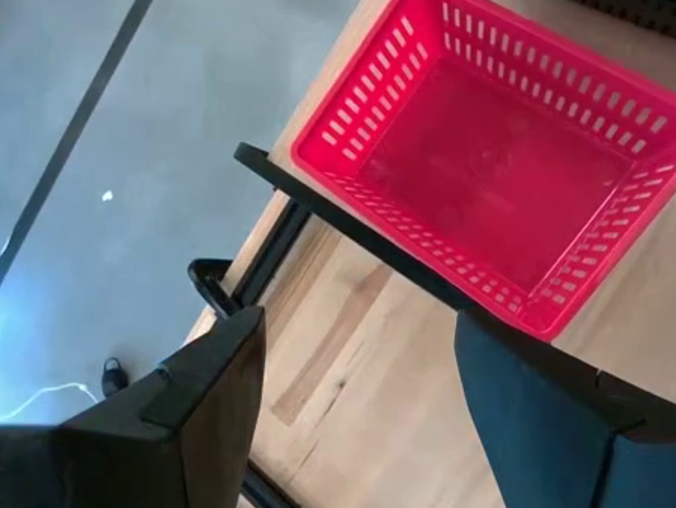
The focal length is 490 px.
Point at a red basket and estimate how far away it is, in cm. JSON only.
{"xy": [502, 151], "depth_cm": 26.9}
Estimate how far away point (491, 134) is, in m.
0.272
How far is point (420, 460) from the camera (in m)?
0.412
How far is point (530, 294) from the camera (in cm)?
25.5
